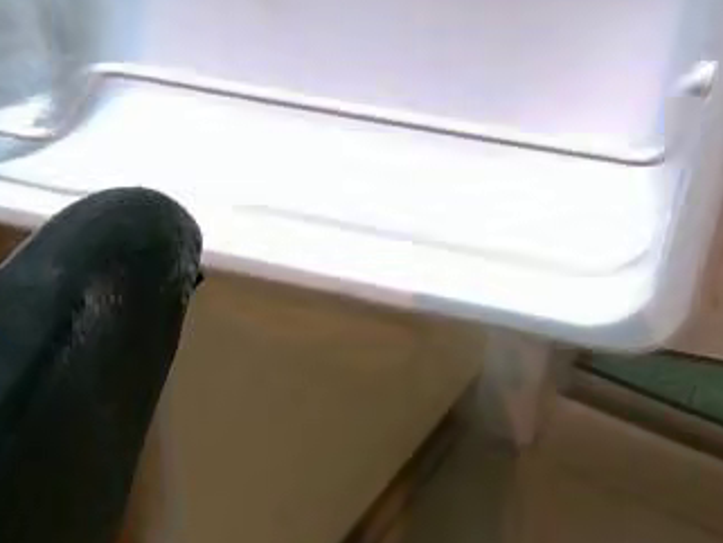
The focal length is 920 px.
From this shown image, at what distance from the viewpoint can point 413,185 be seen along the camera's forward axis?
0.31m

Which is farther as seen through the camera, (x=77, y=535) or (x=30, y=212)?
(x=30, y=212)

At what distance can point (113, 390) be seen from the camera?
81 millimetres

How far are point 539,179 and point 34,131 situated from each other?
18.1 centimetres

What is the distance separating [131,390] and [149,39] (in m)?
0.26

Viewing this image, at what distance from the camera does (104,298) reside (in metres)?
0.08

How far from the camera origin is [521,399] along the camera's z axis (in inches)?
41.59

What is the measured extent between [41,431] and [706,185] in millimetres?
203

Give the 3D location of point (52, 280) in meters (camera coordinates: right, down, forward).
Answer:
(-0.025, 0.000, 0.075)

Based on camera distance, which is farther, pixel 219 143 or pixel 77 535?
pixel 219 143

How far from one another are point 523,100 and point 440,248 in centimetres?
5.5

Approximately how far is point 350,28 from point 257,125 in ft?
0.19

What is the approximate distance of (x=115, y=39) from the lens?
32.8 centimetres

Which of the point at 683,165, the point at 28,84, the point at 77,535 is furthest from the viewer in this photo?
the point at 28,84

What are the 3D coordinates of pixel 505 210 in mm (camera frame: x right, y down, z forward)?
(48, -21, 301)

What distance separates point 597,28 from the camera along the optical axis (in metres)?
0.27

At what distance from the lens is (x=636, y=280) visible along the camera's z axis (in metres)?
0.26

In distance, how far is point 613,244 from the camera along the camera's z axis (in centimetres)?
28.2

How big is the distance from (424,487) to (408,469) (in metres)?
0.03

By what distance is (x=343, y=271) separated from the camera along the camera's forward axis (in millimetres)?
290

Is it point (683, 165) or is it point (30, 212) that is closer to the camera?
point (683, 165)

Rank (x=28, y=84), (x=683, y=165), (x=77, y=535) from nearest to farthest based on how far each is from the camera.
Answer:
(x=77, y=535) < (x=683, y=165) < (x=28, y=84)

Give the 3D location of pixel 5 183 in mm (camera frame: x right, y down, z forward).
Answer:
(-127, -32, 331)
